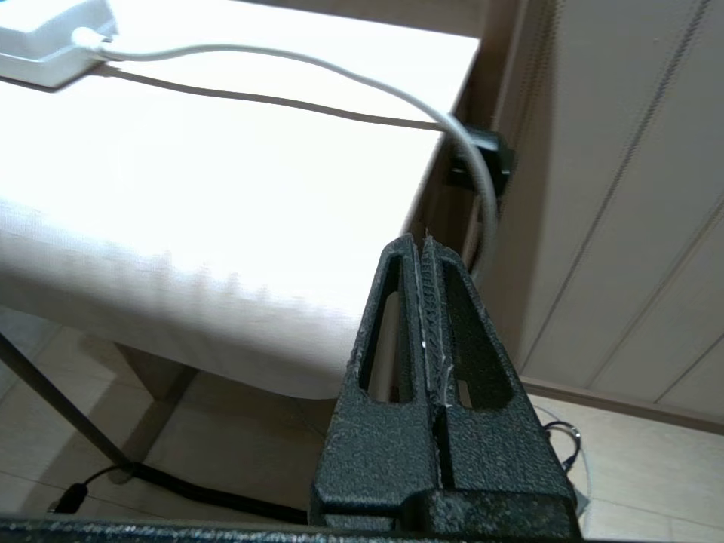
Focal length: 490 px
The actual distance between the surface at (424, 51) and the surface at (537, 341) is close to 653 mm.
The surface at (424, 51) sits 268 mm from the camera.
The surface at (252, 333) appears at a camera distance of 178 mm.
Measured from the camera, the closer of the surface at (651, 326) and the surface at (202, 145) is the surface at (202, 145).
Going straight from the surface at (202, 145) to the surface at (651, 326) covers 726 mm.
